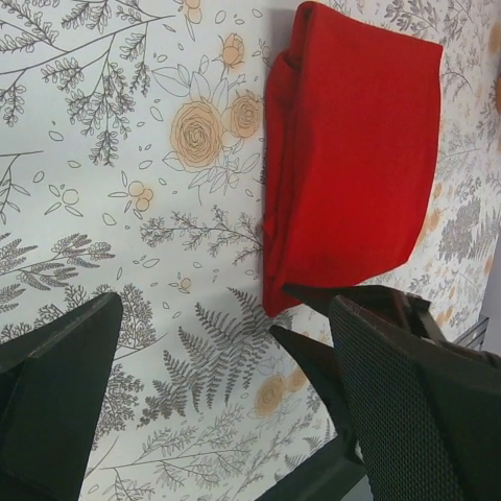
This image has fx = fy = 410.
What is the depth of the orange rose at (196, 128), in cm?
23.5
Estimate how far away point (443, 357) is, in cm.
8.8
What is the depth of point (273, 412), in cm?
37.6
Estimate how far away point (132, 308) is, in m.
0.242
